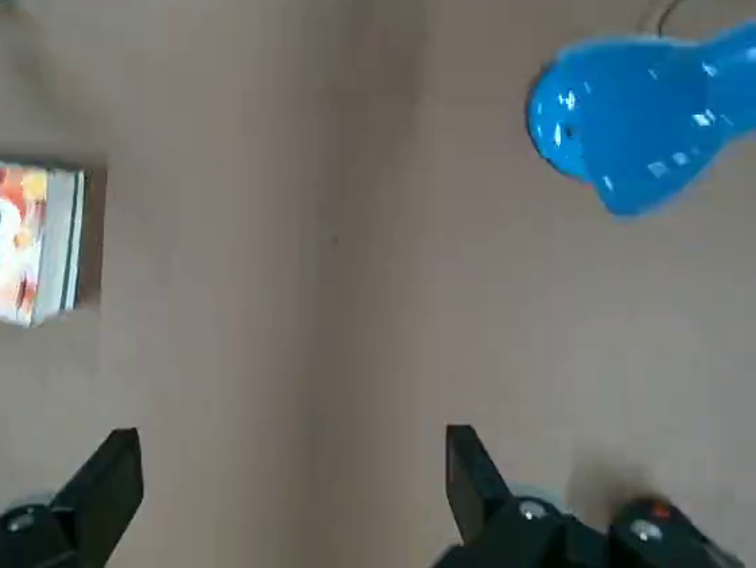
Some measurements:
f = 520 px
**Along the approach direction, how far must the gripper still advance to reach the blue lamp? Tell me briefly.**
12.5 centimetres ahead.

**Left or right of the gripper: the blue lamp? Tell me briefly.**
Confirmed: right.

